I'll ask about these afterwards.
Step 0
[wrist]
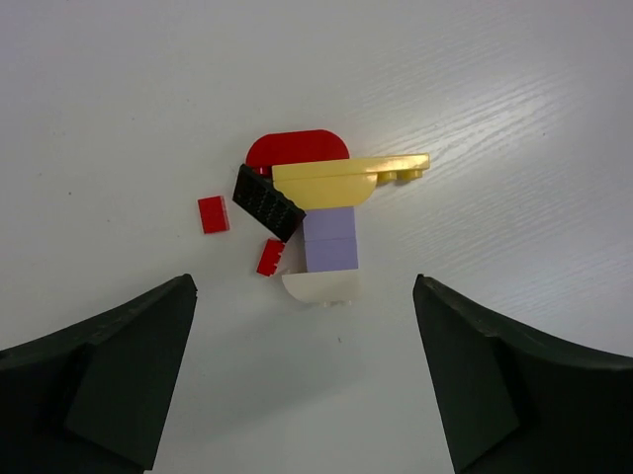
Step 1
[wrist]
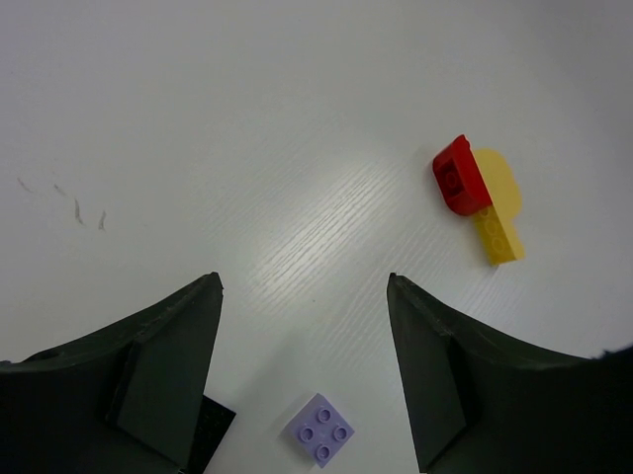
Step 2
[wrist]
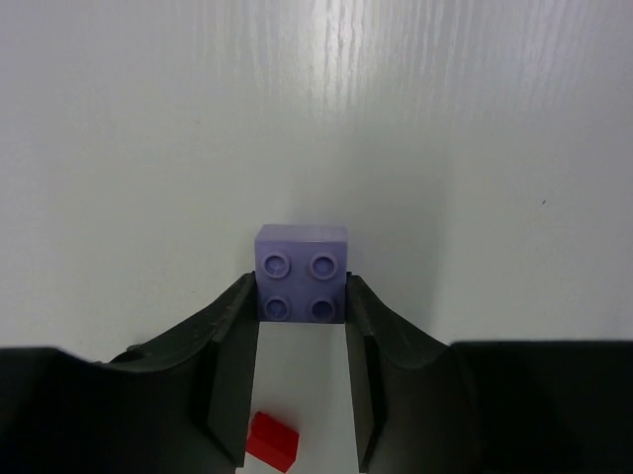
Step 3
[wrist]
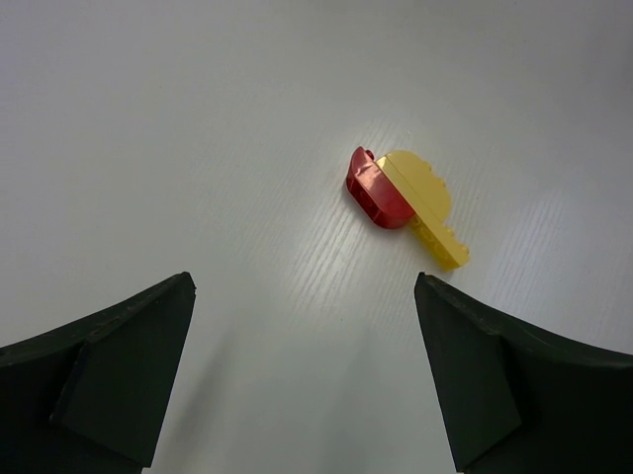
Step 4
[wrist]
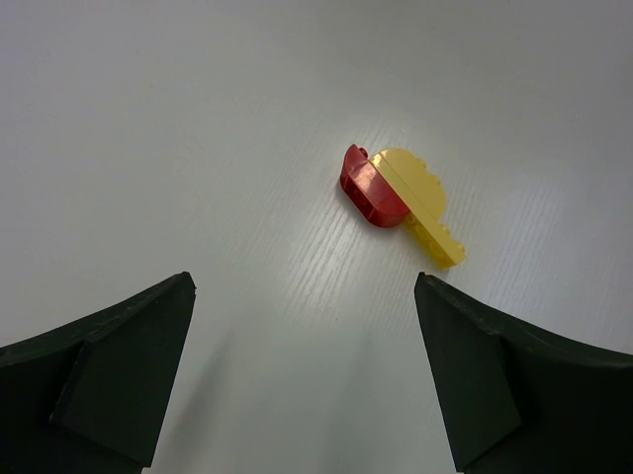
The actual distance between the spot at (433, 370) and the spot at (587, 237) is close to 24.1 cm.
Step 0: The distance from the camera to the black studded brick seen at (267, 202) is 24.2 cm.
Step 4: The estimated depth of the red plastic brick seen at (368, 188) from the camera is 26.7 cm.
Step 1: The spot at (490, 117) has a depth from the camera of 36.7 cm.
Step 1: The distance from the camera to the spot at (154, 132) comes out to 29.1 cm.
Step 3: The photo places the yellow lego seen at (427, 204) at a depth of 27.1 cm.
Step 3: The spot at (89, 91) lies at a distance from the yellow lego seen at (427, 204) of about 28.7 cm.
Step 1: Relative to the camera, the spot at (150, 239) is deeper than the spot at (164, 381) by 17.5 cm.
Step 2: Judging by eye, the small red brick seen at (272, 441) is 17.5 cm from the camera.
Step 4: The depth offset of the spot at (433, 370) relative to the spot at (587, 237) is -16.6 cm.
